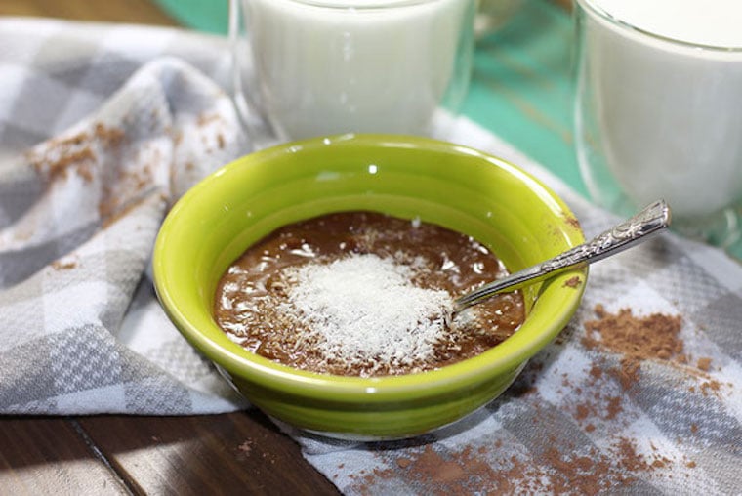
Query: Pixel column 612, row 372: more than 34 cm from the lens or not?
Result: yes
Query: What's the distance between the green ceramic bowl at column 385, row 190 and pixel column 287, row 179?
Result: Estimated: 3.6 cm.
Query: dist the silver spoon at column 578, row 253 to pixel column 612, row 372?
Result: About 6.0 cm.
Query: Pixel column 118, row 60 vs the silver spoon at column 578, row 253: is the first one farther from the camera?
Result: yes
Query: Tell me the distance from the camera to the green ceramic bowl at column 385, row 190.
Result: Estimated at 59.2 cm.
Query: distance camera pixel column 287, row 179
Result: Looks like 58.7 cm.
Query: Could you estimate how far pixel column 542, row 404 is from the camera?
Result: 55.5 cm from the camera.
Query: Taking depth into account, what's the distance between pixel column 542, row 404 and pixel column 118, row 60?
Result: 27.0 cm or so.
